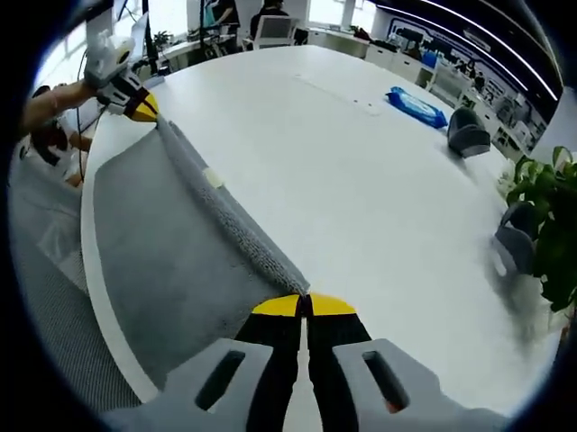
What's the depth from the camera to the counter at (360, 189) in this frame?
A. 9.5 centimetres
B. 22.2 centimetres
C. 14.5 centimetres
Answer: B
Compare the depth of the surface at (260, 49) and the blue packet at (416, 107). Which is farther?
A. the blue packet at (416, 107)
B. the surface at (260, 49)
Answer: B
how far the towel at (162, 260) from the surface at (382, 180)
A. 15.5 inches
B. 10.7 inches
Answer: B
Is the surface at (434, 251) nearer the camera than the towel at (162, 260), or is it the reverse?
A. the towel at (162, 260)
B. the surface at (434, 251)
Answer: A
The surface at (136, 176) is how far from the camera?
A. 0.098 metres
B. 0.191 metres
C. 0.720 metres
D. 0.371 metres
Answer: B
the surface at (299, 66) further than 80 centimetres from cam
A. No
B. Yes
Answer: A
